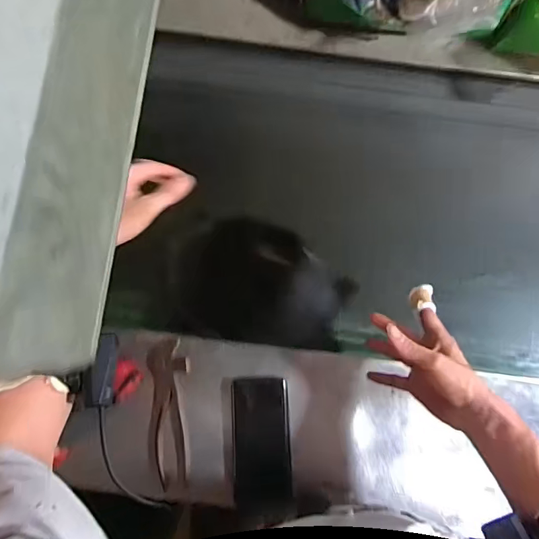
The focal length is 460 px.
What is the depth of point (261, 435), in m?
0.65
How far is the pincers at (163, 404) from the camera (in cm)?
66.2
